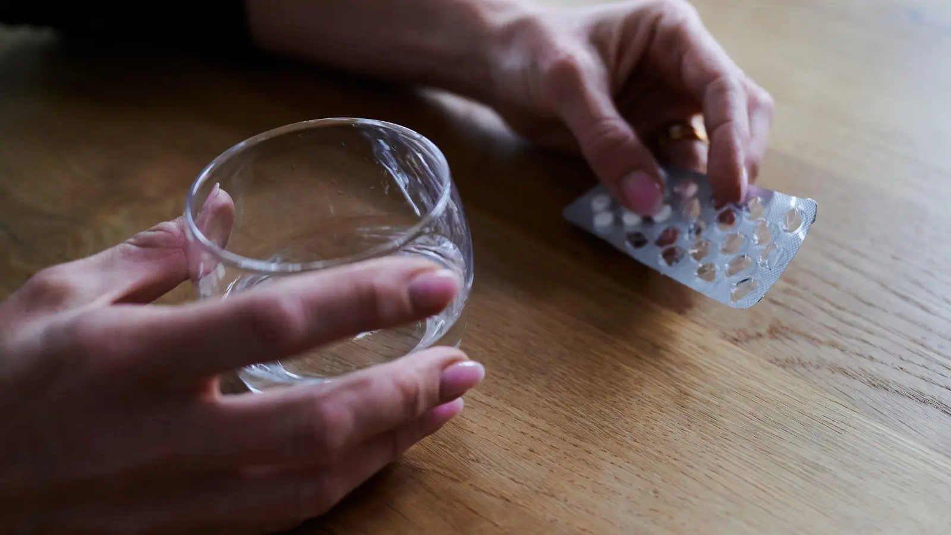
true width of the clear glass tumbler at 331,226 (cm): 8.5
Euclidean distance the glass rim at 329,262 to the clear glass tumbler at 331,226 (cm): 9.6
the glass rim at 329,262 length estimate (cm): 7.3
